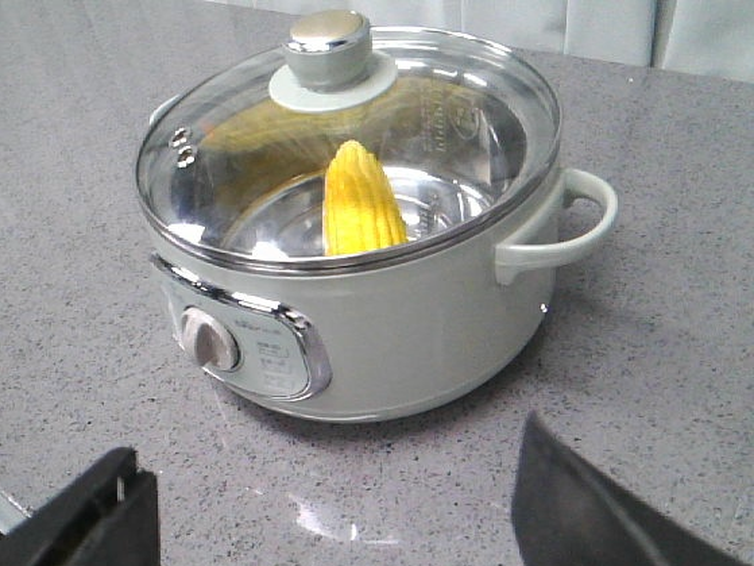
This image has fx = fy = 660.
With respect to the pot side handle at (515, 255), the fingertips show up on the left side of the frame.
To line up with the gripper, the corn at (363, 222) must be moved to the left in this image.
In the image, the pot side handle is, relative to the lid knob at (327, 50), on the right.
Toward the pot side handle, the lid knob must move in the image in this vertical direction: down.
